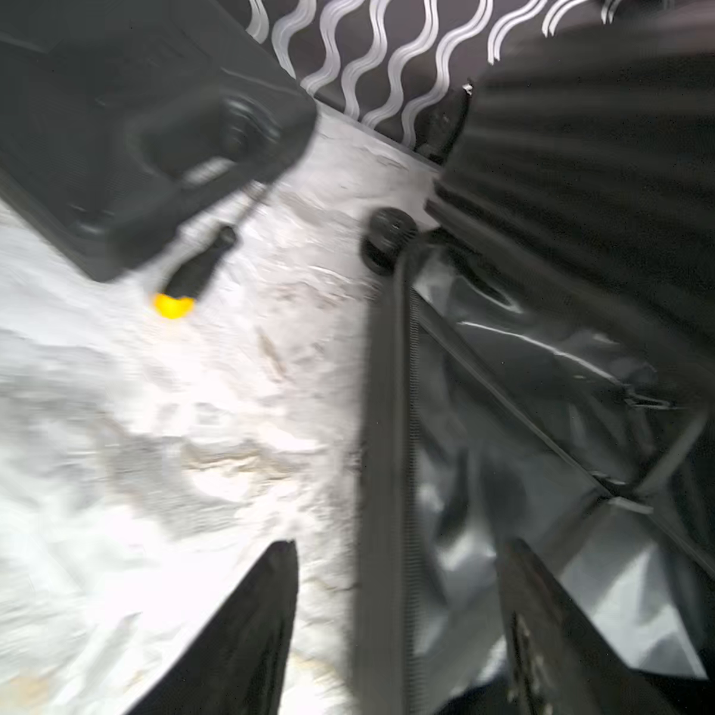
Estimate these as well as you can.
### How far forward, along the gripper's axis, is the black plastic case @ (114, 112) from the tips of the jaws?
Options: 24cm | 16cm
24cm

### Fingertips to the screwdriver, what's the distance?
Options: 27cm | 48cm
27cm

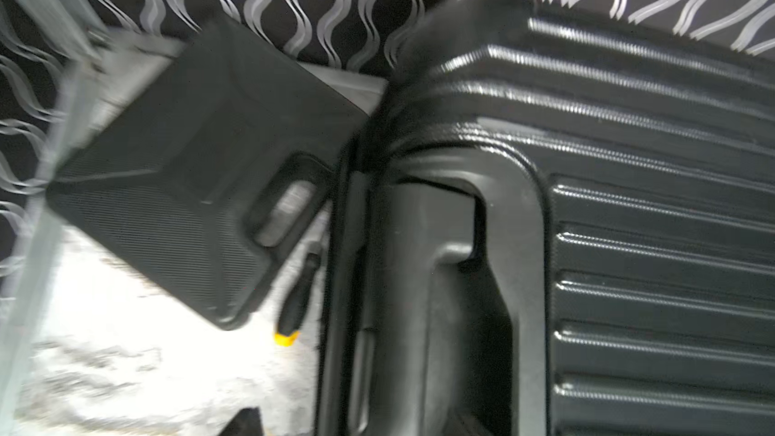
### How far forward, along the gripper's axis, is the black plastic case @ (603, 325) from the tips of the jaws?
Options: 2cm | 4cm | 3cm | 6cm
4cm

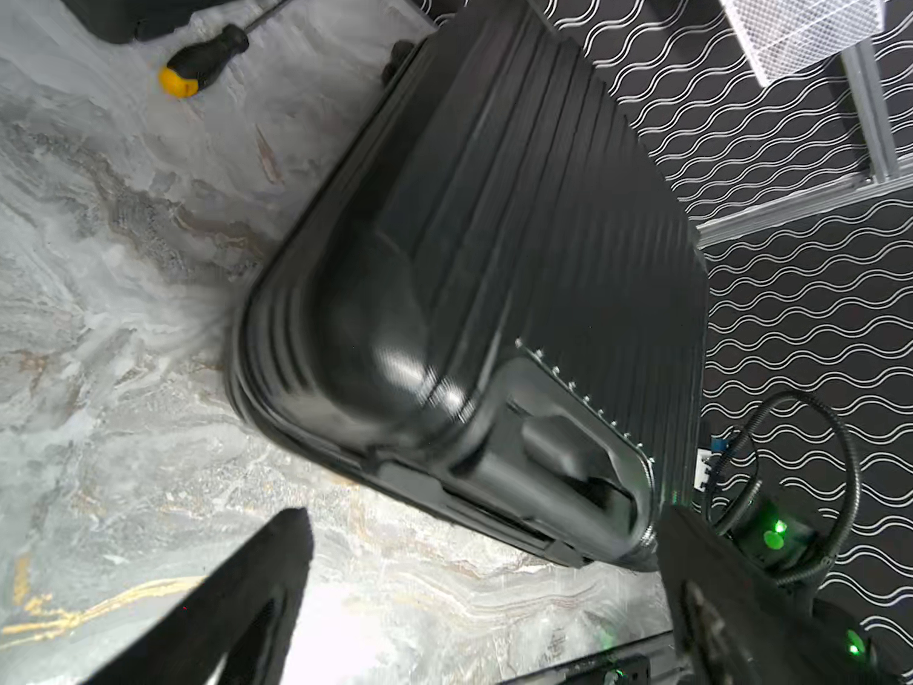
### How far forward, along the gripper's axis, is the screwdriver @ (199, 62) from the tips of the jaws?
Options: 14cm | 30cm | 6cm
30cm

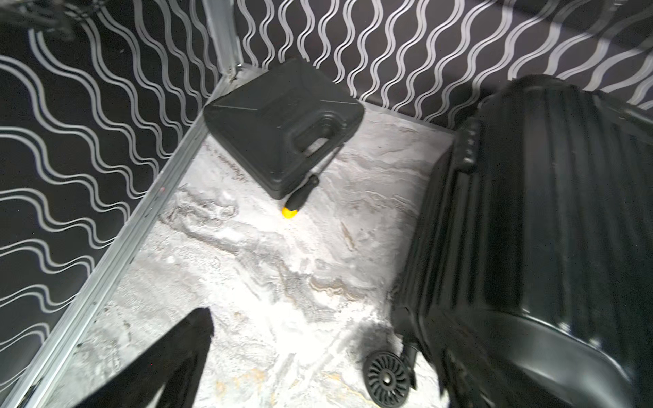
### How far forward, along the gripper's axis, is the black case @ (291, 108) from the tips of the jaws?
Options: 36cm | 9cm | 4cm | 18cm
36cm

